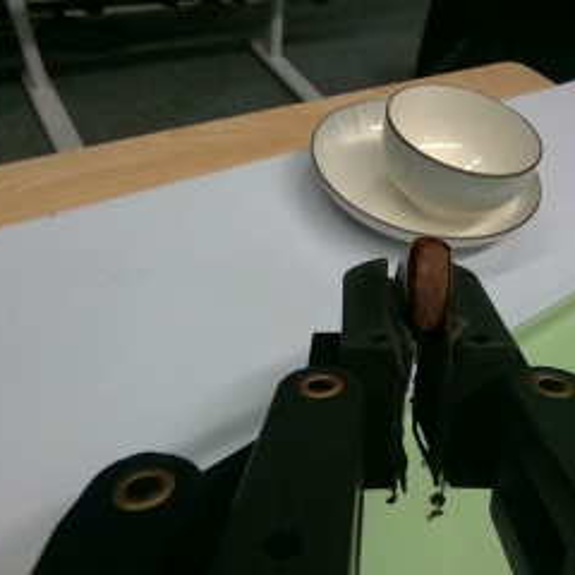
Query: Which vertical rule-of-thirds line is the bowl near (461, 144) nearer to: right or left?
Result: Right.
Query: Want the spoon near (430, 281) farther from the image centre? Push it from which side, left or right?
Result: Left.
